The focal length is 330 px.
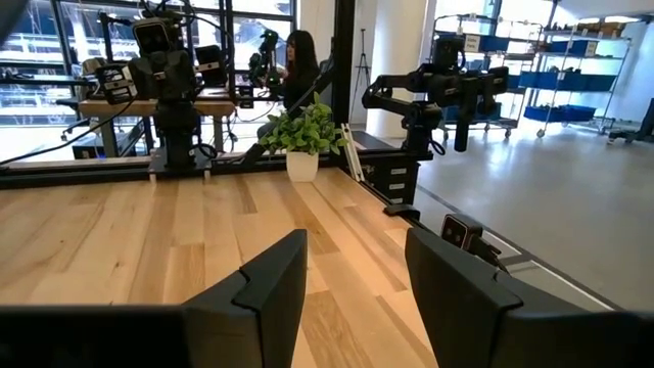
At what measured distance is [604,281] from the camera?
6.152 feet

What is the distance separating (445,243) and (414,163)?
0.82 meters

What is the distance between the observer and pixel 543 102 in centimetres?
469.7

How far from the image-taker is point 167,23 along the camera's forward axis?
0.52 metres

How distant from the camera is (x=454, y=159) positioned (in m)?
3.97

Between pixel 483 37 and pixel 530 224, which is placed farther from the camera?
pixel 483 37

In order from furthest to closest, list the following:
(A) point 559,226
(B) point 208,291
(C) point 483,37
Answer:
1. (C) point 483,37
2. (A) point 559,226
3. (B) point 208,291

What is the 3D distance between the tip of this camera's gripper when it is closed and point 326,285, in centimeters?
29.4

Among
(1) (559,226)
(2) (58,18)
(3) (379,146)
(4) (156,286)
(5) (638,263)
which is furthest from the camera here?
(2) (58,18)

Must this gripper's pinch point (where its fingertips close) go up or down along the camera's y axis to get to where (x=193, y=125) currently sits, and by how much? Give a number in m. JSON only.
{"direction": "up", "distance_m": 0.144}

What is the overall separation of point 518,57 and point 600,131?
203.8cm

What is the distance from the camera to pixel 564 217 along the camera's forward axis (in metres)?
2.65

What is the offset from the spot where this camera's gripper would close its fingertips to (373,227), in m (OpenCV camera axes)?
(0.061, 0.045, 0.420)

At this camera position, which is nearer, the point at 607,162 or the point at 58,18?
the point at 58,18

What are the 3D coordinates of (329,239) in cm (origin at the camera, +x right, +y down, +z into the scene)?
(0.0, 7.7, 48.5)

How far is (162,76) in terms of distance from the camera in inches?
20.11

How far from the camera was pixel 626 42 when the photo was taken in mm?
4454

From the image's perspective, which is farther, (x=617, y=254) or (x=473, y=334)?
(x=617, y=254)

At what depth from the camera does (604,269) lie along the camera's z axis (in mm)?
1984

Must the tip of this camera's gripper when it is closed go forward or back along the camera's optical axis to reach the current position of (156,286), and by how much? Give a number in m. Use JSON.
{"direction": "forward", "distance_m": 0.260}

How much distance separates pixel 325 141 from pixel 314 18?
3.18 meters

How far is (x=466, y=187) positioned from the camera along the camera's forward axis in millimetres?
3156

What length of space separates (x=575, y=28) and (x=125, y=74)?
561.4 centimetres

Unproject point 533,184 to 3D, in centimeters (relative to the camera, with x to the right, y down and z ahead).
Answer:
(207.6, -2.6, 333.2)

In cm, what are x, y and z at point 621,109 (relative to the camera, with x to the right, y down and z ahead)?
(410.2, -108.2, 459.0)

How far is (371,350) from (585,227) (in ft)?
9.54

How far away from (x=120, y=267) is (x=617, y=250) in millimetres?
2849
